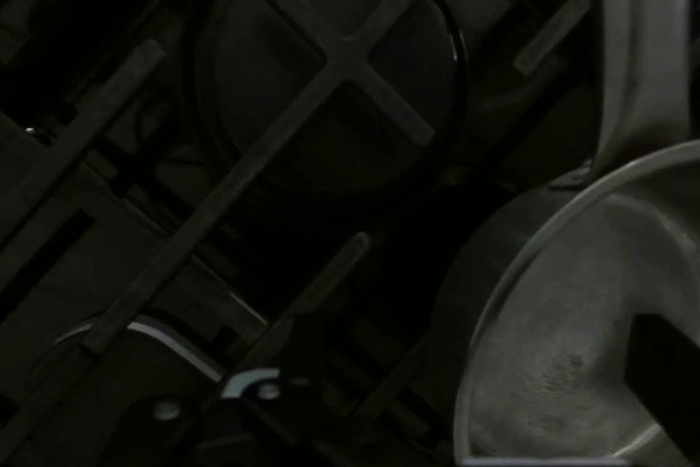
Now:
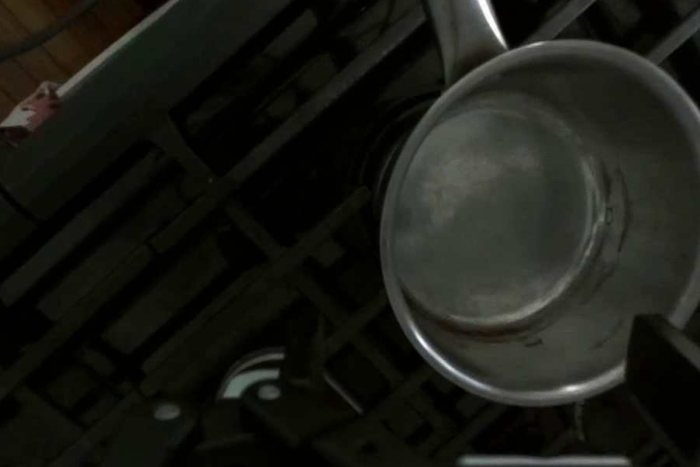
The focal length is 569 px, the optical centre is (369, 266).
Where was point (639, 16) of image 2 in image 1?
out of view
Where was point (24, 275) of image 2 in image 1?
out of view
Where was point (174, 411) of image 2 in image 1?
on the gripper
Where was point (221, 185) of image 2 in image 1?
out of view
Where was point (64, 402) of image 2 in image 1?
out of view
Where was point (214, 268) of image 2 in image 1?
out of view
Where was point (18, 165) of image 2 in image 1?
out of view
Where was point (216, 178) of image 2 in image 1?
out of view
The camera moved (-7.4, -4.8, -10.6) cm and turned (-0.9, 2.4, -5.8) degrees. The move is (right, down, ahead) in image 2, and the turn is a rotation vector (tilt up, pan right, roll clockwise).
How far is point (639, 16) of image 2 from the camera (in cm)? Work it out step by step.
In image 1: out of view, so can't triangulate
Depth by eye ≈ 34.3 cm
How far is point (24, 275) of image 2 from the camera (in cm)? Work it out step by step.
In image 1: out of view, so can't triangulate
Depth by eye ≈ 31.9 cm
